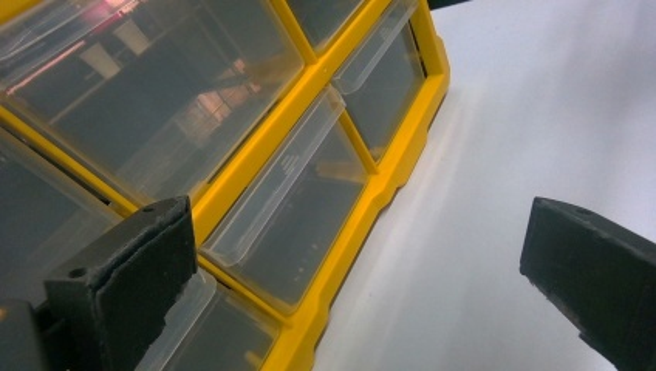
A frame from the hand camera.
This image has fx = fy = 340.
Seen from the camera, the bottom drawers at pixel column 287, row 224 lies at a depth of 8 inches.
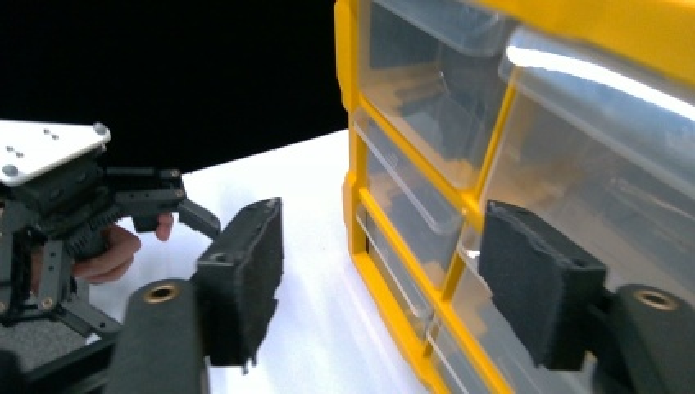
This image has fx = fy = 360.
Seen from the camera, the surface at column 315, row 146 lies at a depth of 22 inches.
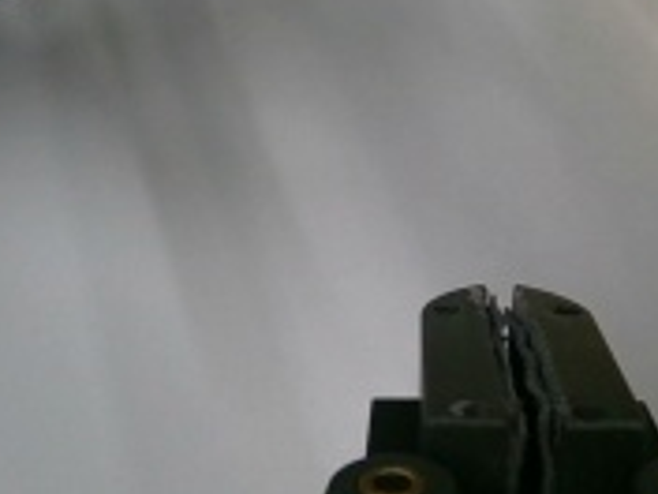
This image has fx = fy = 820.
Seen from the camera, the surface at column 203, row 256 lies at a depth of 11 inches.
